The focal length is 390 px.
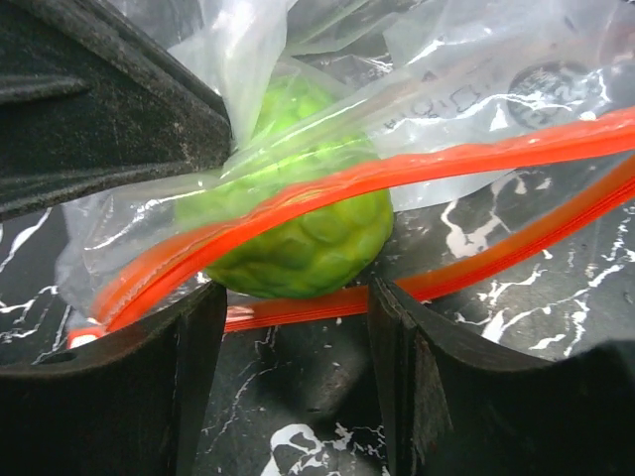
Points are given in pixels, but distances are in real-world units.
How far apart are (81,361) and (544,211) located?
0.153 metres

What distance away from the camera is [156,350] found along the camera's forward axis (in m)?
0.088

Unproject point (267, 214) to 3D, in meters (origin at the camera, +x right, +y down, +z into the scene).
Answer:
(-0.012, -0.006, 0.090)

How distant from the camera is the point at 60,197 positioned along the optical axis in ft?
0.277

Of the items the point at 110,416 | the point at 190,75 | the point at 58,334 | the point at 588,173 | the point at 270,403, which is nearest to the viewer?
the point at 110,416

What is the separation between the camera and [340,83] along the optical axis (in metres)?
0.178

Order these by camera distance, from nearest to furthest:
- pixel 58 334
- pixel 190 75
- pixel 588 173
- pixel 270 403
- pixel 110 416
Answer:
pixel 110 416, pixel 190 75, pixel 588 173, pixel 270 403, pixel 58 334

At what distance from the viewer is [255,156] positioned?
0.101m

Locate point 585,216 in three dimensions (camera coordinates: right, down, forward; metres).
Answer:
(0.098, -0.009, 0.142)

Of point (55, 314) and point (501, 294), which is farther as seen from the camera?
point (55, 314)

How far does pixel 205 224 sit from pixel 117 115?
3.2 centimetres

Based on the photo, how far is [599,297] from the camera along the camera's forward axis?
0.137 m

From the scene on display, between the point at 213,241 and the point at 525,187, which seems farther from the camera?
the point at 525,187

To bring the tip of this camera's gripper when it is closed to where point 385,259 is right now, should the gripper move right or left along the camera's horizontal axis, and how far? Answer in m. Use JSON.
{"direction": "right", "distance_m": 0.036}

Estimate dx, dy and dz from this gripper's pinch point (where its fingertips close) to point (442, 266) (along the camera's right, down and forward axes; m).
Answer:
(0.057, -0.007, 0.005)

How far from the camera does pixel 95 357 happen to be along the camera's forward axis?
0.074 m

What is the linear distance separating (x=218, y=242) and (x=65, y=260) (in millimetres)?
162

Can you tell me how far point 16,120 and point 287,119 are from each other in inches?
2.39

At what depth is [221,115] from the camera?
98 millimetres

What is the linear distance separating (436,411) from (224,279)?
0.074m

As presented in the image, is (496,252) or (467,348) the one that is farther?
(496,252)

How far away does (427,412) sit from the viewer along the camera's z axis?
0.081 m

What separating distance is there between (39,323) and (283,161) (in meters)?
0.193

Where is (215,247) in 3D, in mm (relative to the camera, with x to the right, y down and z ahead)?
(-25, 1, 94)

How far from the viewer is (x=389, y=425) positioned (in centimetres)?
12.1

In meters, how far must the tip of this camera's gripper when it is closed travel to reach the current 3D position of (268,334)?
0.036

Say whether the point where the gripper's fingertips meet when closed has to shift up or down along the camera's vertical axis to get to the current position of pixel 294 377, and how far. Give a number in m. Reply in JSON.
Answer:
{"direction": "down", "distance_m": 0.041}
